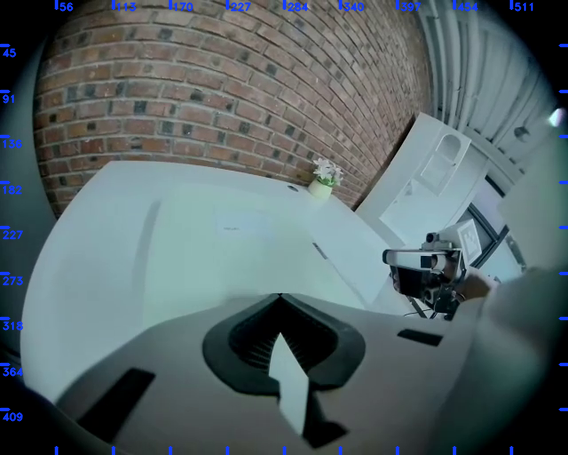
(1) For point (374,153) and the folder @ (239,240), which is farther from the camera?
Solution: point (374,153)
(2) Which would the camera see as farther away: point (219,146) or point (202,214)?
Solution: point (219,146)
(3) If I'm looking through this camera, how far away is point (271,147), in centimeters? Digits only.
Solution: 52.7
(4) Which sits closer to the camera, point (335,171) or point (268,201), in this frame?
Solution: point (268,201)
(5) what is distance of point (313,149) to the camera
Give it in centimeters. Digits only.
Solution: 63.6
